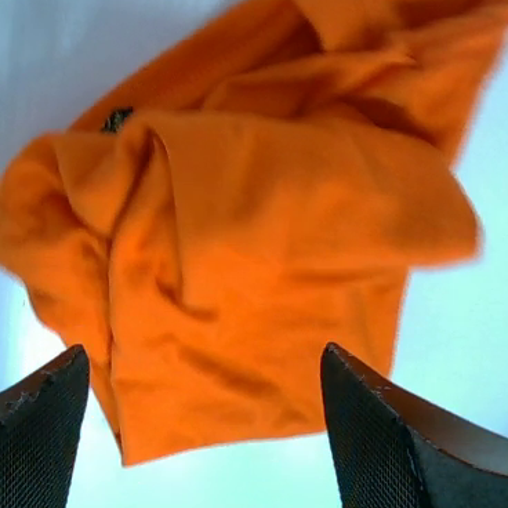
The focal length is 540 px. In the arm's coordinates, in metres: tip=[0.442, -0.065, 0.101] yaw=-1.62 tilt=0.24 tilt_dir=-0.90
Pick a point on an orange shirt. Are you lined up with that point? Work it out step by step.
Orange shirt: at (246, 228)
Where the gripper would land: (185, 280)
Error right in the picture ~ 0.019 m
Error up in the picture ~ 0.020 m
Picture right, in the arm's axes = (cos(yaw), sin(yaw)) = (cos(-1.62), sin(-1.62)) = (-0.049, -0.999)
Picture up, in the arm's axes = (-sin(yaw), cos(yaw)) = (0.999, -0.049)
Move = error right * picture right + error up * picture up = 0.019 * (-0.049, -0.999) + 0.020 * (0.999, -0.049) = (0.019, -0.020) m
Goal = tip + move = (0.442, -0.065) + (0.019, -0.020) = (0.461, -0.085) m
Length of the move = sqrt(0.019**2 + (-0.020)**2) = 0.028 m
Lined up (within 0.02 m)? 0.028 >= 0.02, so no
